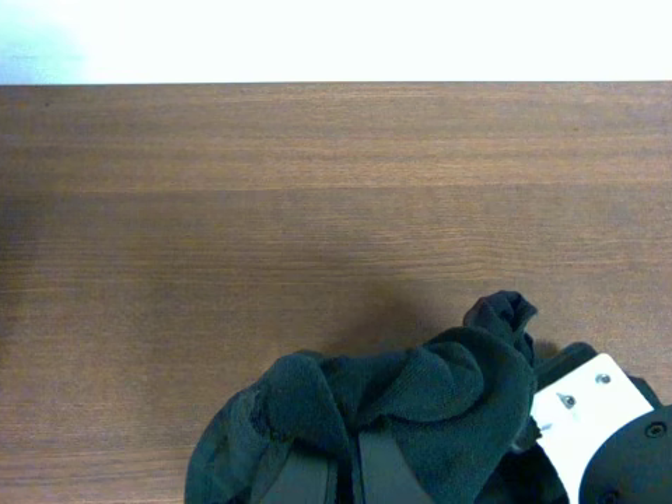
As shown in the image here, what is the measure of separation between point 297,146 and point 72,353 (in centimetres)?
29.6

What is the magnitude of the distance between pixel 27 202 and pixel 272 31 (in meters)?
0.307

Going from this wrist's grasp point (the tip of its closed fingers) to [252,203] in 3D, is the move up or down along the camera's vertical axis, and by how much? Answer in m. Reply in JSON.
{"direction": "up", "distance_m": 0.083}

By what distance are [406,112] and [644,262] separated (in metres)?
0.295

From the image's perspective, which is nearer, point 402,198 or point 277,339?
point 277,339

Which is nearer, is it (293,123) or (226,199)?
(226,199)

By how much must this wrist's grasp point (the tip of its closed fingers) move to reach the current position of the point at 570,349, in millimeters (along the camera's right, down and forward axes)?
(113, 14, 122)

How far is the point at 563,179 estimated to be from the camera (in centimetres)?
48.2

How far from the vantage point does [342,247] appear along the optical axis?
17.68 inches

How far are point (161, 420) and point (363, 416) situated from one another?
1.164 feet

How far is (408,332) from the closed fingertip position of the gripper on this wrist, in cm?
32.6

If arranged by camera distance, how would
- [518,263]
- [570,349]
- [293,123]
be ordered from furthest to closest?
1. [293,123]
2. [518,263]
3. [570,349]

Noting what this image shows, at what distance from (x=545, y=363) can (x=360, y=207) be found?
0.281 meters

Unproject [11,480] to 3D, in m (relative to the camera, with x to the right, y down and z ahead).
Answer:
(-0.254, 0.180, 0.361)

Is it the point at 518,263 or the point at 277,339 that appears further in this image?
the point at 518,263

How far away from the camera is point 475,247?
17.69 inches

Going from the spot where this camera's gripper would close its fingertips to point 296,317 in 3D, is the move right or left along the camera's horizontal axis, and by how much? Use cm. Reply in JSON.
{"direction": "left", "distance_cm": 3.8}

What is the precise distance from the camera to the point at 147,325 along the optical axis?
41.5 cm

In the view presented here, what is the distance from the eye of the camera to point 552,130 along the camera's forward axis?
1.674 ft

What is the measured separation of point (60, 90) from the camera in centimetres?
53.1

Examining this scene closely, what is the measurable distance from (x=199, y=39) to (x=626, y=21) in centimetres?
45.4

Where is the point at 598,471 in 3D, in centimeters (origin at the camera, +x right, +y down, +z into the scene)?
(8.3, 6.9, 14.0)

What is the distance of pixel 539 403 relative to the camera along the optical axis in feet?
0.661

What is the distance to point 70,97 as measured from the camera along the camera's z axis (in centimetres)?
52.6

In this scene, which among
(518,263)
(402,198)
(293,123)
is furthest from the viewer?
(293,123)

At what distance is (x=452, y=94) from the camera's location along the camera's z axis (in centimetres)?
53.1

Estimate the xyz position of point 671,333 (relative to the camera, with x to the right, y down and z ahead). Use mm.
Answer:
(314, 77, 412)
